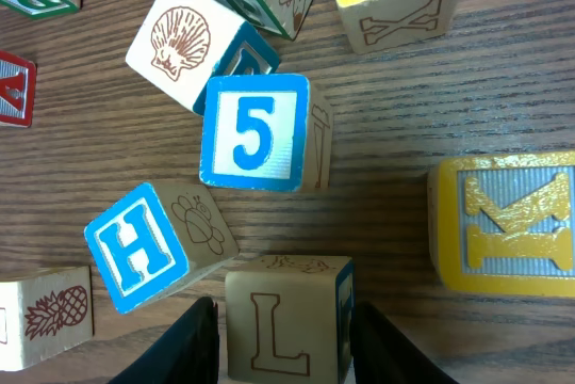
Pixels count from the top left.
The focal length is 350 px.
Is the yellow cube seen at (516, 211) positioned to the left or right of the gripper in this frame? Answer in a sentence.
To line up with the yellow cube seen at (516, 211), the gripper must shift right.
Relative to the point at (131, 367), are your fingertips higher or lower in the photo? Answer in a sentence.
In the photo, the fingertips appear higher than the point at (131, 367).
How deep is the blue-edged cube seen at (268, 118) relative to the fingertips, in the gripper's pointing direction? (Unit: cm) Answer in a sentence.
For the fingertips to be even with the blue-edged cube seen at (268, 118), the arm must advance 1.6 cm.
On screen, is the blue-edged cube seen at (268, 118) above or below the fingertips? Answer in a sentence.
The blue-edged cube seen at (268, 118) appears above the fingertips in the picture.
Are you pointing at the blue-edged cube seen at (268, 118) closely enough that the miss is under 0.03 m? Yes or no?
no
